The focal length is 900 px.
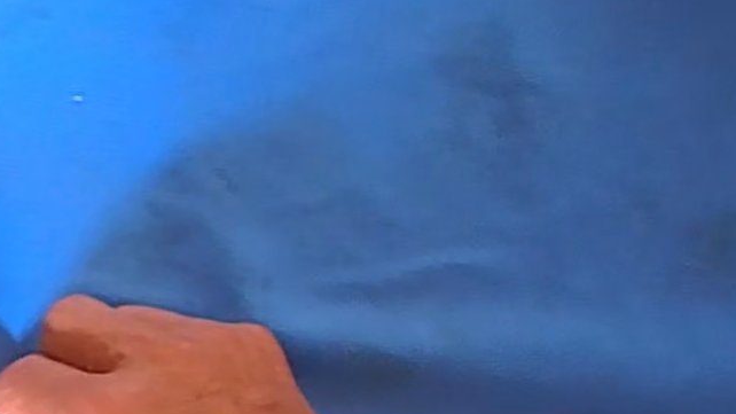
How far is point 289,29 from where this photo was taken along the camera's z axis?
38.5cm

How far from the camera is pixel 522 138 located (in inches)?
14.71

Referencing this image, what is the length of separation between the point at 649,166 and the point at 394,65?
112 mm

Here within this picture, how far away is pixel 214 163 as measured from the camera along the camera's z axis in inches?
14.24

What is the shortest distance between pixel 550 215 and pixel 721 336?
7.7 cm

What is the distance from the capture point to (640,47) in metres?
0.39

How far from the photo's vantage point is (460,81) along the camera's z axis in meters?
0.38

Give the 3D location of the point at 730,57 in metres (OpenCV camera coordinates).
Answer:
(0.152, -0.063, 0.397)

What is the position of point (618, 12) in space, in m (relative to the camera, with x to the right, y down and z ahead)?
(0.105, -0.083, 0.397)

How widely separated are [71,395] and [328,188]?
5.38 inches

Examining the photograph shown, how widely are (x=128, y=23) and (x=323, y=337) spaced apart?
6.28 inches

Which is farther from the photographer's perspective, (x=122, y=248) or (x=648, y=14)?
(x=648, y=14)

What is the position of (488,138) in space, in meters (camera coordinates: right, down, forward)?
(0.048, -0.028, 0.371)

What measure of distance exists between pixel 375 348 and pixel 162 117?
12.9cm

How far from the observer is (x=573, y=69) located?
38.7cm

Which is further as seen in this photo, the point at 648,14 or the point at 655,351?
the point at 648,14

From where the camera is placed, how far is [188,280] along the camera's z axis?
1.123 feet

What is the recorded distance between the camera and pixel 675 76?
1.285ft

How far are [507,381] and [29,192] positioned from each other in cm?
19.9

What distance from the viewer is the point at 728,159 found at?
38.1 cm

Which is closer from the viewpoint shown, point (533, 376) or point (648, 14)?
point (533, 376)
